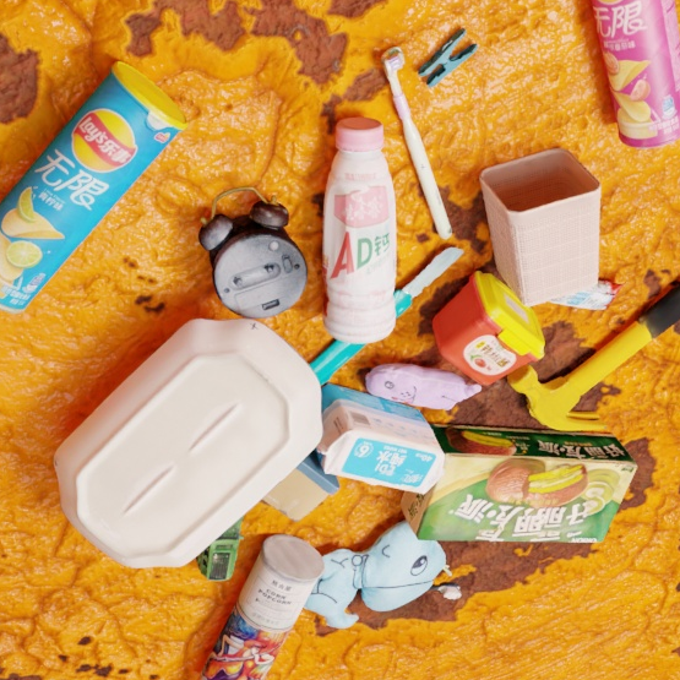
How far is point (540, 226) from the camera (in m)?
0.996
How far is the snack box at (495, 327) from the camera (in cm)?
109.4
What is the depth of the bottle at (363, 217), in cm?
99.7
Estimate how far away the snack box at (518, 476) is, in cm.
122.6
